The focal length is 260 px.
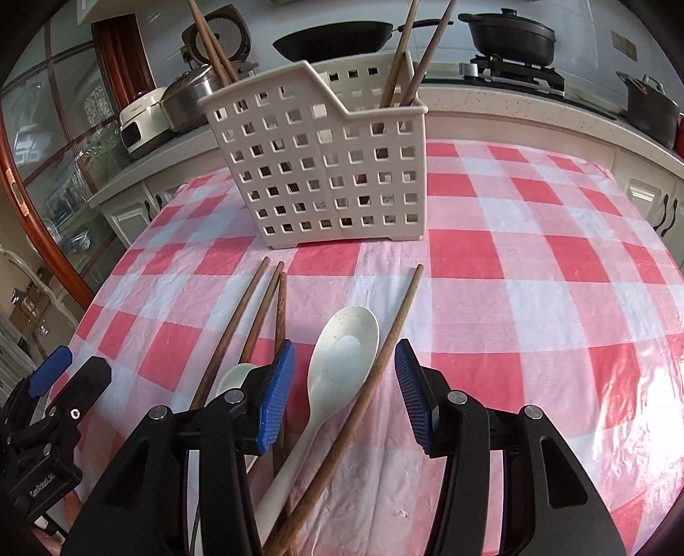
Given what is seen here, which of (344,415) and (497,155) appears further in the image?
(497,155)

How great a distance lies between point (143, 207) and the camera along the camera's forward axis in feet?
1.992

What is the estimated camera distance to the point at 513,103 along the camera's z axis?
0.877ft

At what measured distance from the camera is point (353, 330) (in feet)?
0.472

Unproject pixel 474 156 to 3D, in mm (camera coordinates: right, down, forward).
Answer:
(187, -180, 311)

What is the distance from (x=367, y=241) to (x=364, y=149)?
0.083 metres

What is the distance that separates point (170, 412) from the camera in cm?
6.4

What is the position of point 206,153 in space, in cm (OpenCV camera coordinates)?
(-28.6, -27.0, 45.0)

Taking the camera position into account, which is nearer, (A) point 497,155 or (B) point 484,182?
(B) point 484,182

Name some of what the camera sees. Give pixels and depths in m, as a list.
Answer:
- white spoon (342, 355): 0.141 m

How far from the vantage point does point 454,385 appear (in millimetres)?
127

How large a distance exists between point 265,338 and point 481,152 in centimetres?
37.4

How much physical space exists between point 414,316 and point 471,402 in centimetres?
9.2

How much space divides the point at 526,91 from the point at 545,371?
0.505 metres

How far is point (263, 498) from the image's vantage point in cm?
9.3

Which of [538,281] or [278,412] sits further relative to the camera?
[538,281]

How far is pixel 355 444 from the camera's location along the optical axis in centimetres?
11.6

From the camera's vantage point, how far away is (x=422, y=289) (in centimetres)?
17.5
